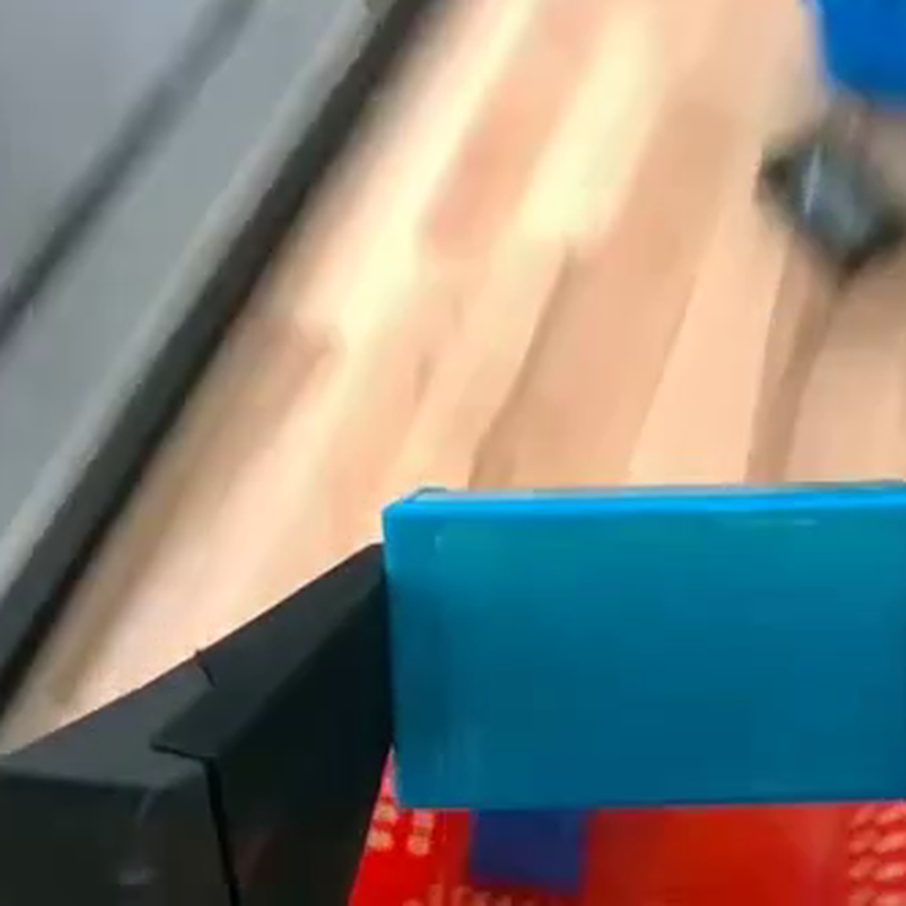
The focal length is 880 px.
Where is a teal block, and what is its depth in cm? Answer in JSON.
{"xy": [670, 643], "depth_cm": 9.2}
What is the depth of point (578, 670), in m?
0.09
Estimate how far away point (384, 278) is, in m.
0.39
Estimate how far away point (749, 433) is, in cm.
33.2
